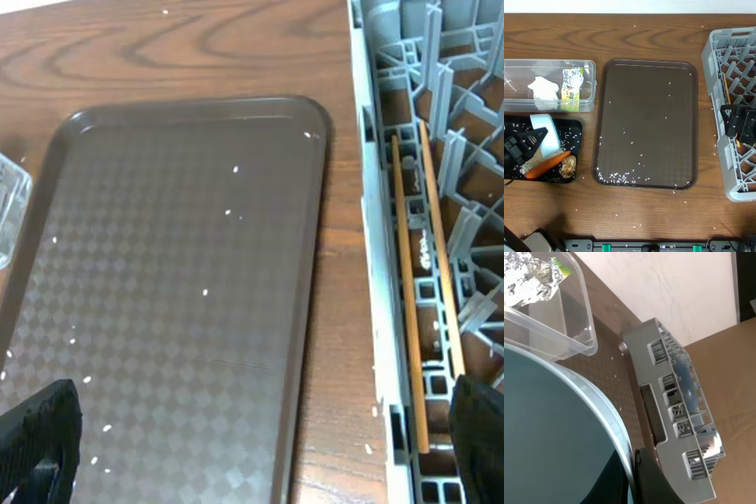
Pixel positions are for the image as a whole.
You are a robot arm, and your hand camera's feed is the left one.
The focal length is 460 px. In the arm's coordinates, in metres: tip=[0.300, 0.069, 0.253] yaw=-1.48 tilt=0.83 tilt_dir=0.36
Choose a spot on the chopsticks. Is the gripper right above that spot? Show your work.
Chopsticks: pixel (447, 282)
Where the gripper would land: (366, 422)
Offset right in the image ≈ 0.065 m
Offset up in the image ≈ 0.095 m
Image right, in the arm's axes = (cos(yaw), sin(yaw)) = (cos(-1.48), sin(-1.48)) = (0.091, -0.996)
Image up, in the arm's axes = (-sin(yaw), cos(yaw)) = (0.996, 0.091)
Move = offset right · image right + offset up · image up = 0.065 · (0.091, -0.996) + 0.095 · (0.996, 0.091) = (0.101, -0.056) m
Target = tip + move = (0.300, 0.069) + (0.101, -0.056) = (0.401, 0.013) m
Distance to move = √(0.101² + (-0.056)²) = 0.115 m
Lined up (within 0.02 m)? 0.115 ≥ 0.02, so no
